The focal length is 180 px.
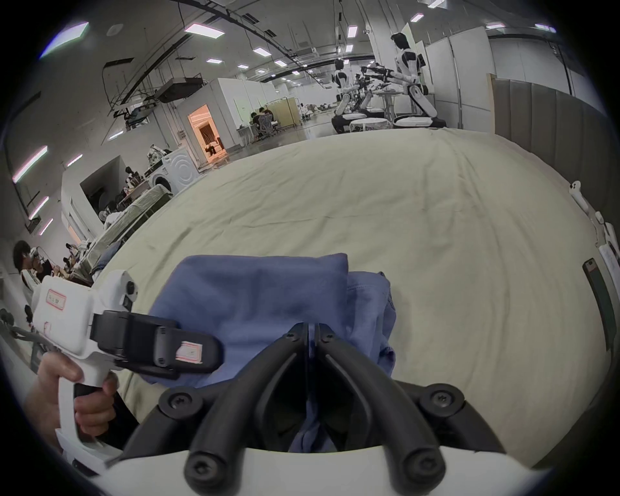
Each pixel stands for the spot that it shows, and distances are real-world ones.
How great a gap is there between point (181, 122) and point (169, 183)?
6.288m

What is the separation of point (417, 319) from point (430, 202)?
0.640ft

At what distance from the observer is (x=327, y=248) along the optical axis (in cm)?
22.5

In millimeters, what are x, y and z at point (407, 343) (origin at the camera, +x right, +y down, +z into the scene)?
(79, 76, 122)

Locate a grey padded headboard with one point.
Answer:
[553, 110]

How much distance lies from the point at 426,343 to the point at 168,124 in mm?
8601

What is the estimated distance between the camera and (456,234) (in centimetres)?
18.2

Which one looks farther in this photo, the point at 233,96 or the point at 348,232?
the point at 233,96

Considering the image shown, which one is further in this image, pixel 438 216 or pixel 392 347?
pixel 438 216

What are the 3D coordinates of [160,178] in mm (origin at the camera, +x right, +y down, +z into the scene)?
(-2122, -1000, 1922)

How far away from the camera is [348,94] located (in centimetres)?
266.1

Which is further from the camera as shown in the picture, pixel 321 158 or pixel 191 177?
pixel 191 177

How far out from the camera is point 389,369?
107mm

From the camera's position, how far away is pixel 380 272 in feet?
0.581

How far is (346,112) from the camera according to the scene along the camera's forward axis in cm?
310.9

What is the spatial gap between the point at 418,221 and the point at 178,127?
28.707ft

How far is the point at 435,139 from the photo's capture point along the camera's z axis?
499mm

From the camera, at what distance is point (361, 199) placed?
0.946 feet
